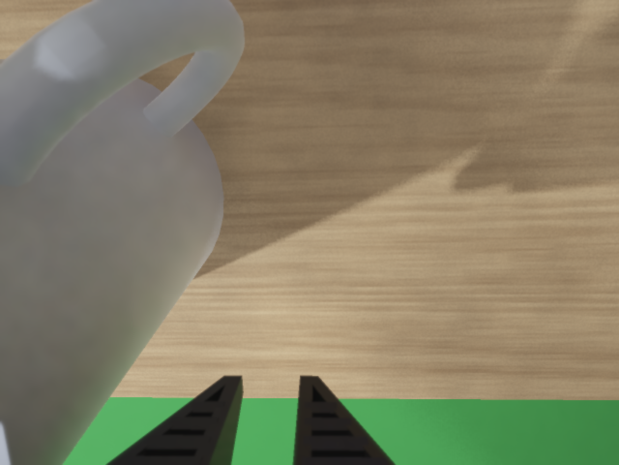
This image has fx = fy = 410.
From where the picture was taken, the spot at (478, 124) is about 13.5cm away.
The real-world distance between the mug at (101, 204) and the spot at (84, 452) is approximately 17.1cm.
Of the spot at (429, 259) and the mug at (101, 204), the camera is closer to the mug at (101, 204).
